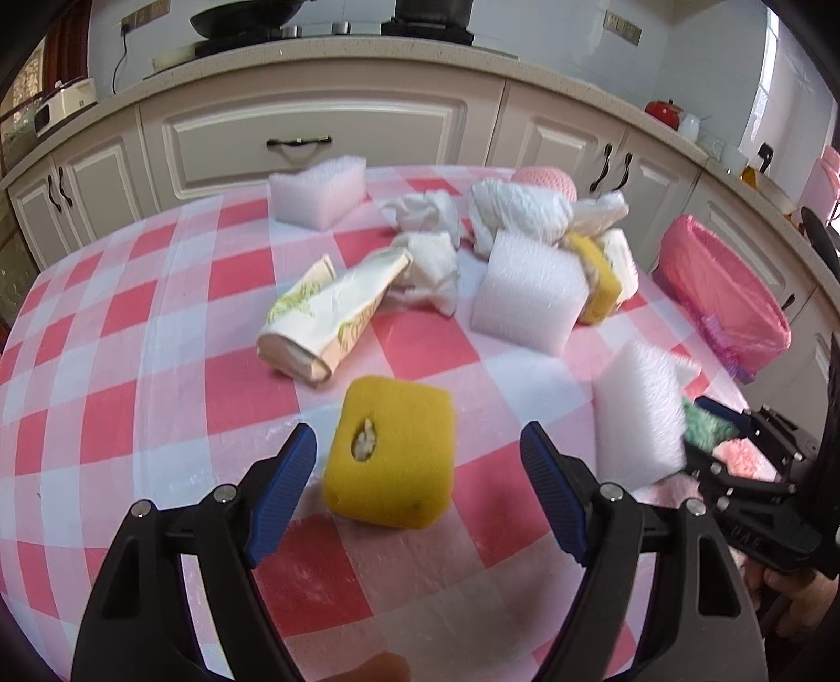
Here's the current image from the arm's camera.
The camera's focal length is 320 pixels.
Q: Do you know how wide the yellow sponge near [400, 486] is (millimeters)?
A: 53
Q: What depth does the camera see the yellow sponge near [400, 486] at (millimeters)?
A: 123
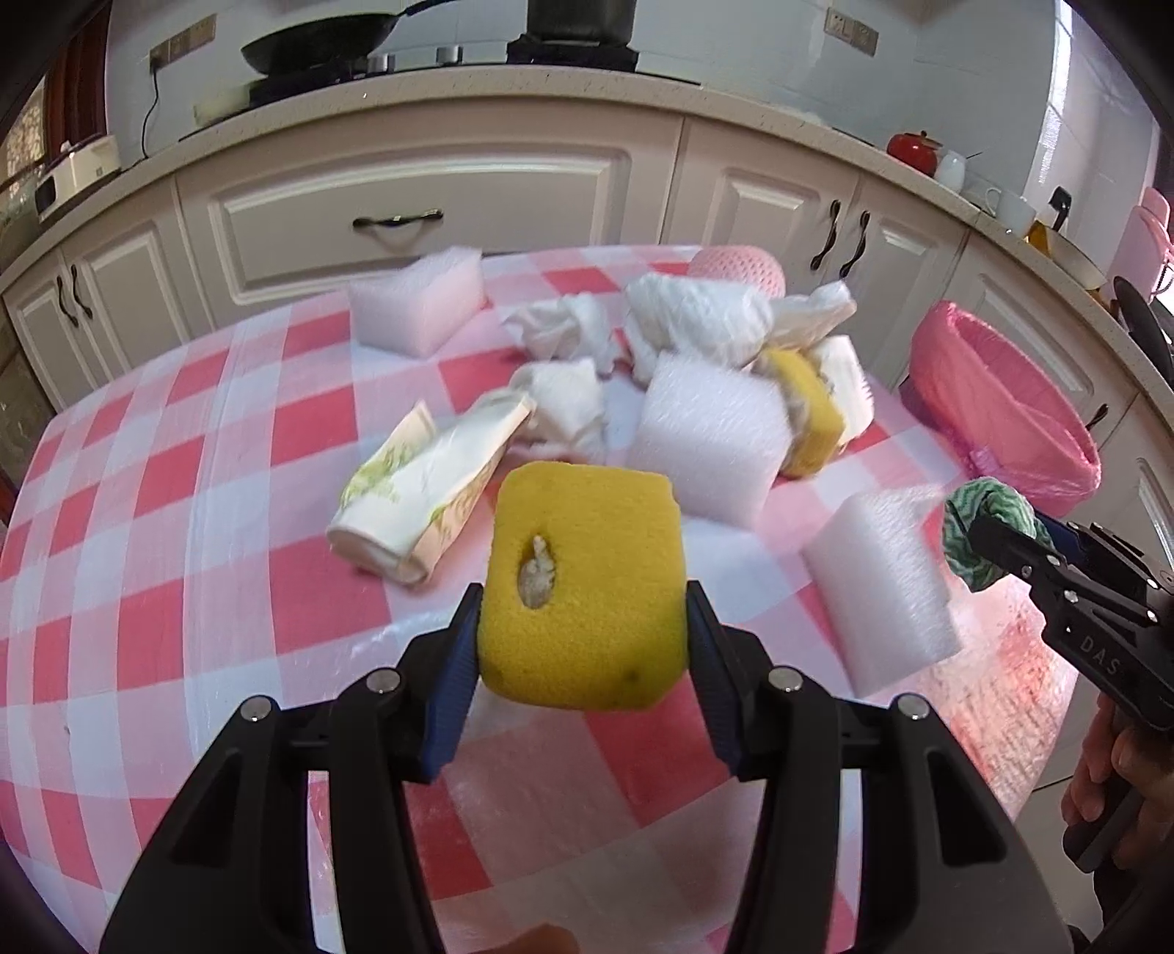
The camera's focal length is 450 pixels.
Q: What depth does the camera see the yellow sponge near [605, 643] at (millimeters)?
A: 104
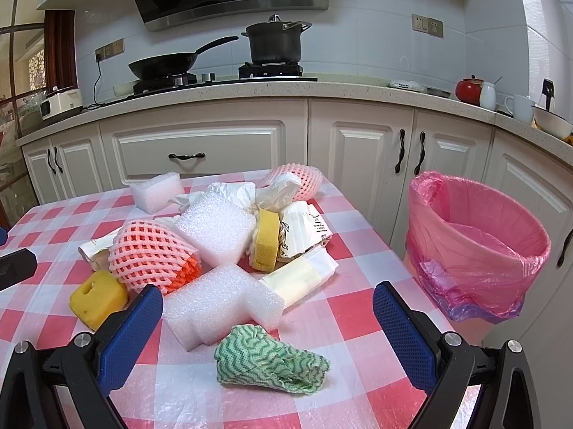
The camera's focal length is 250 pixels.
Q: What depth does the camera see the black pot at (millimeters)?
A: 720
